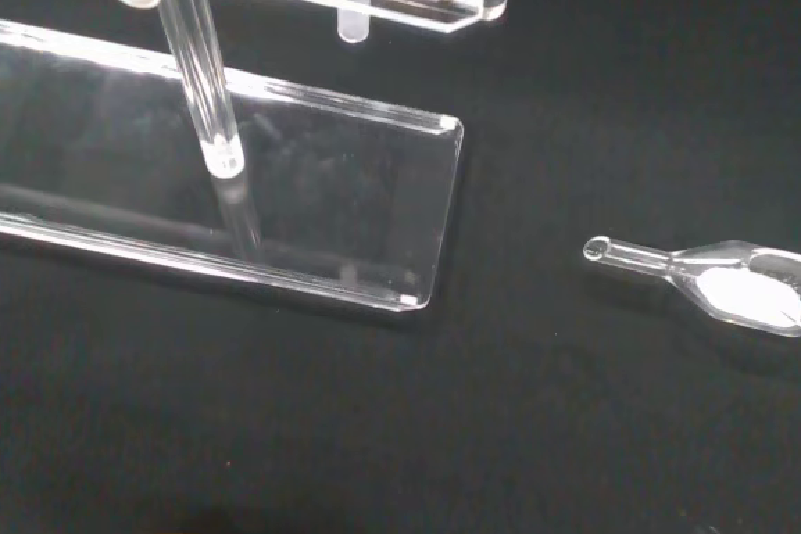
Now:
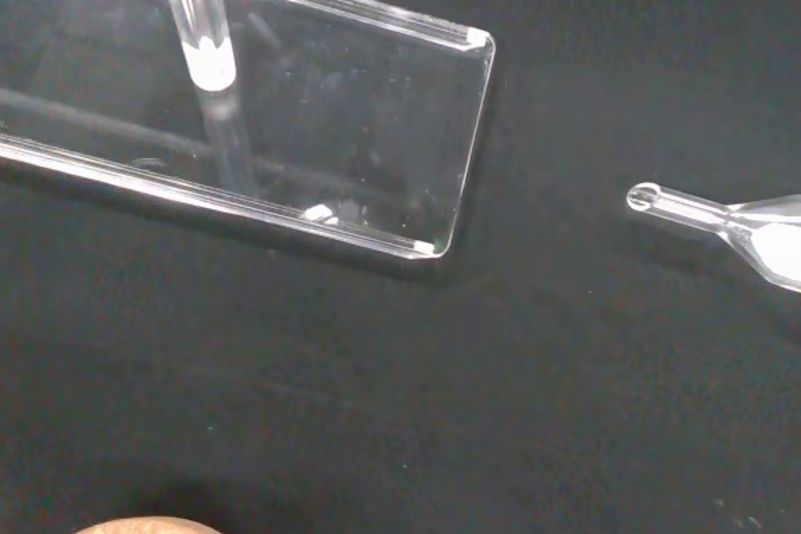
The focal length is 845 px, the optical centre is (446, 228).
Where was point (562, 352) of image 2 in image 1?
[534, 387]
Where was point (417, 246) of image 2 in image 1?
[402, 299]
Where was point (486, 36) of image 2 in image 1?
[455, 121]
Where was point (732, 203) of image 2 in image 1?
[673, 250]
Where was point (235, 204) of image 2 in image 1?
[246, 271]
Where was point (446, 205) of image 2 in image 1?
[426, 264]
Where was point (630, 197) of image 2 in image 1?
[586, 249]
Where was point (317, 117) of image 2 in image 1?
[313, 195]
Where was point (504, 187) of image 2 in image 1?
[477, 247]
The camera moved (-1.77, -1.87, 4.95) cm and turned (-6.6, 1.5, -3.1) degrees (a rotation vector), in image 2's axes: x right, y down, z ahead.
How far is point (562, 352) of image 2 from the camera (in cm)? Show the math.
Same point in image 1: (534, 387)
Lens distortion: small
Without the rotation = (534, 387) rotated by (6.6, -1.5, 3.1) degrees = (505, 292)
Disparity in y = 292 - 352 = -60 px
Pixels from centre = 292 - 228 = 64 px
Depth = (focal length × move down - pixels from centre × move ahead) / disparity = (845 × (-1.87) - 64 × 4.95) / (-60) = (-1580.15 - 316.8) / (-60) = -1896.95 / (-60) = 31.6 cm
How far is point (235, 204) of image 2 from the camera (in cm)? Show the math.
Same point in image 1: (246, 271)
Lens distortion: small
Without the rotation = (246, 271) rotated by (6.6, -1.5, 3.1) degrees = (223, 162)
Disparity in y = 162 - 204 = -42 px
Pixels from centre = 162 - 228 = -66 px
Depth = (focal length × move down - pixels from centre × move ahead) / disparity = (845 × (-1.87) - (-66) × 4.95) / (-42) = (-1580.15 - (-326.7)) / (-42) = -1253.45 / (-42) = 29.8 cm
